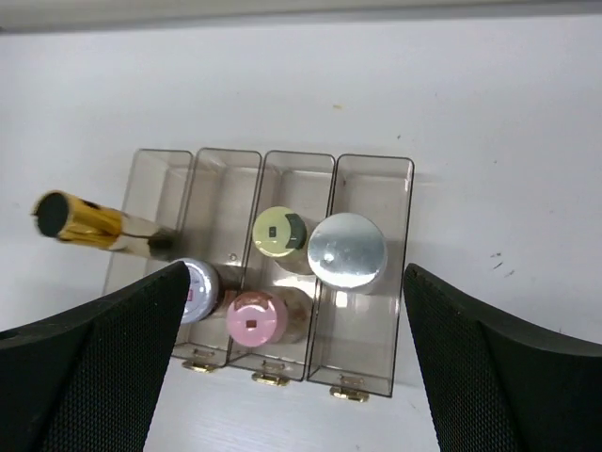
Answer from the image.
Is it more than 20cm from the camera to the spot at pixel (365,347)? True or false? True
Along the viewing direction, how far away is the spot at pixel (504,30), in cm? Somewhere near 44.0cm.
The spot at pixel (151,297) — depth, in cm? Looks like 11.6cm.
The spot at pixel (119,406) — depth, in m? It's about 0.097m away.
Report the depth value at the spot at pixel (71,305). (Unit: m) 0.482m or so.
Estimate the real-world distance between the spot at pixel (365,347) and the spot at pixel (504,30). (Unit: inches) Straight line: 16.0in.
